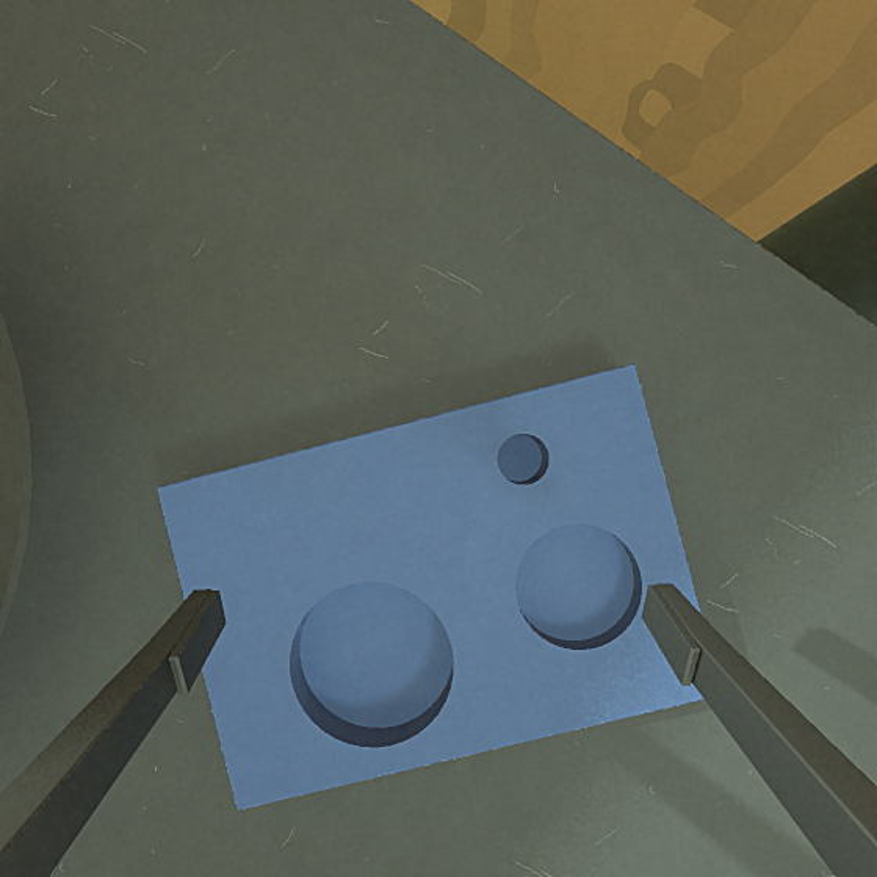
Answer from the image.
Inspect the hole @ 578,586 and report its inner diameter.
About 1.6 in.
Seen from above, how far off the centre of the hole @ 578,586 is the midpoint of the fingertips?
About 1.8 in.
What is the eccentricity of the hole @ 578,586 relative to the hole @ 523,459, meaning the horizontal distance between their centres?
About 1.8 in.
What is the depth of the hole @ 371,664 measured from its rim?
About 0.4 in.
